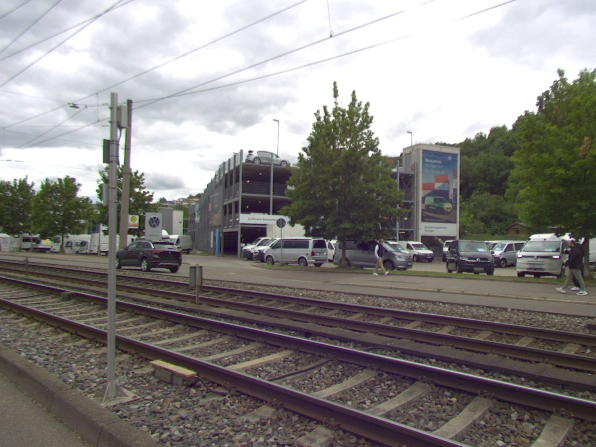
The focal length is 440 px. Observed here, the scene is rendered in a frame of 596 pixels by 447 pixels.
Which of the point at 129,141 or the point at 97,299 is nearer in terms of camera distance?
the point at 97,299

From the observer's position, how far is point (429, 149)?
43941mm

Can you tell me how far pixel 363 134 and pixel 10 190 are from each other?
4740 cm

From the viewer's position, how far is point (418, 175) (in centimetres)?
4337

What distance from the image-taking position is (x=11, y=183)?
2208 inches

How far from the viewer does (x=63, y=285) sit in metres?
13.5

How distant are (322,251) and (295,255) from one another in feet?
6.00

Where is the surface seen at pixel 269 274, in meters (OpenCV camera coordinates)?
(-1.47, 2.58, 23.53)

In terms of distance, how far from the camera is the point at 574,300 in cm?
1278

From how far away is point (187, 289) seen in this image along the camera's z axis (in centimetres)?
1340

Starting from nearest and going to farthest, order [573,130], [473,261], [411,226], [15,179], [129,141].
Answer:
[573,130] → [473,261] → [129,141] → [411,226] → [15,179]

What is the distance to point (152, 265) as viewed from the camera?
21275 mm

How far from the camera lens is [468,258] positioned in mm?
22366

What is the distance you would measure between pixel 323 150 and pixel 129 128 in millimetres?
16635

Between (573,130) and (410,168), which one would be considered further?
(410,168)

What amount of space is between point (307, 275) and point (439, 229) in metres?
26.3

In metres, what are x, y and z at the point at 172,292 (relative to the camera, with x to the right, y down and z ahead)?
(-3.56, 1.91, 13.04)

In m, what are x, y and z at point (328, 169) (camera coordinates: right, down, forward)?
(1.61, -2.69, 22.59)

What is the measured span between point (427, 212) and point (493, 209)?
17.8m

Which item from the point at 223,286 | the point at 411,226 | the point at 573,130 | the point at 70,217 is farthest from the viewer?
the point at 70,217

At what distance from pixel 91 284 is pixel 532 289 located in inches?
579

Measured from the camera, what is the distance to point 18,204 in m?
56.3
